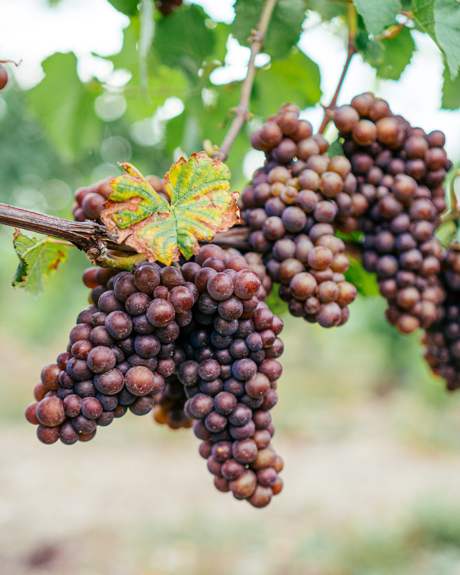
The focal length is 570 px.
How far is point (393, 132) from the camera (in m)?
0.37
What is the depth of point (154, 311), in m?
0.28
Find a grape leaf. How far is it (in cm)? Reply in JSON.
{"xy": [176, 218], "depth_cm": 29.9}
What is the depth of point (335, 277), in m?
0.34
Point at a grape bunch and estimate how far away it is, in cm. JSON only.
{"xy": [233, 375], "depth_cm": 31.7}
